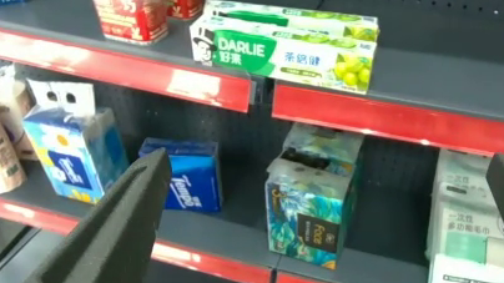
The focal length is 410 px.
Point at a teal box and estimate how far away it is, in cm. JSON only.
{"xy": [75, 141], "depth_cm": 75.6}
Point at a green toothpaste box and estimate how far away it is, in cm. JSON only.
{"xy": [336, 25], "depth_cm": 51.0}
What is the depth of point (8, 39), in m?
0.57
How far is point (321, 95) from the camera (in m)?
0.49
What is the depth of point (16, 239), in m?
1.52
